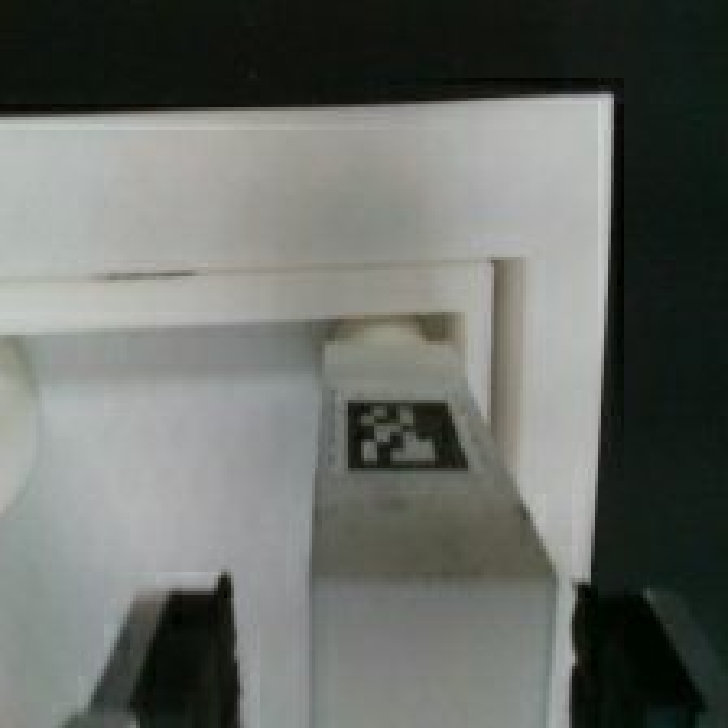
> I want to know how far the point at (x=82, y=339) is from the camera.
about 147 mm
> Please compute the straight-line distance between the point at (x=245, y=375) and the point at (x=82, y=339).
about 46 mm
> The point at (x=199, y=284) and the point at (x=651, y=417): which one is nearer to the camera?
the point at (x=199, y=284)
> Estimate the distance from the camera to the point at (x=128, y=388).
about 150 mm
